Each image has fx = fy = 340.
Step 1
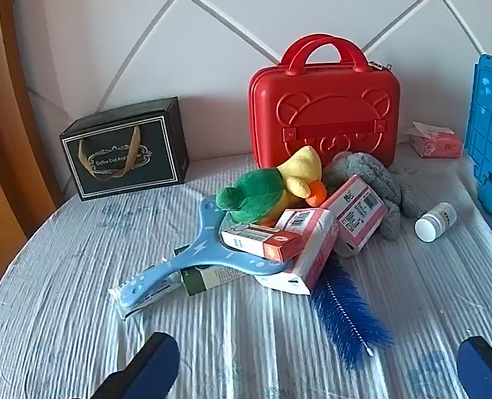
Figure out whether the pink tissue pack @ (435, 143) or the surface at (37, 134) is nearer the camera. The pink tissue pack @ (435, 143).
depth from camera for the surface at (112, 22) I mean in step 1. 0.626m.
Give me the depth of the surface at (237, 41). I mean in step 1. 0.642m.
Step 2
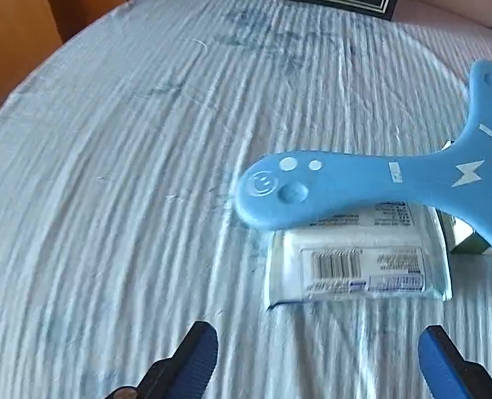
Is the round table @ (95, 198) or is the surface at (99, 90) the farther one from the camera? The surface at (99, 90).
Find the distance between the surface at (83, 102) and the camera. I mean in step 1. 0.736m.
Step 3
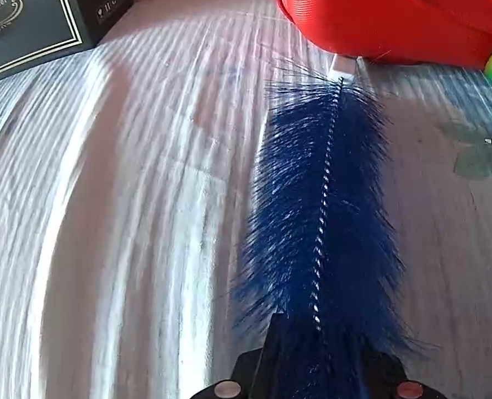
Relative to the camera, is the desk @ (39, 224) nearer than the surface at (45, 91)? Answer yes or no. Yes.
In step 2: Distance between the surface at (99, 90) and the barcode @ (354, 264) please 0.262m.
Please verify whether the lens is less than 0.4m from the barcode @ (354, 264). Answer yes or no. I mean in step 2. Yes.
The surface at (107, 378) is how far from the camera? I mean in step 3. 0.113m.
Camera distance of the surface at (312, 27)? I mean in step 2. 0.325m.
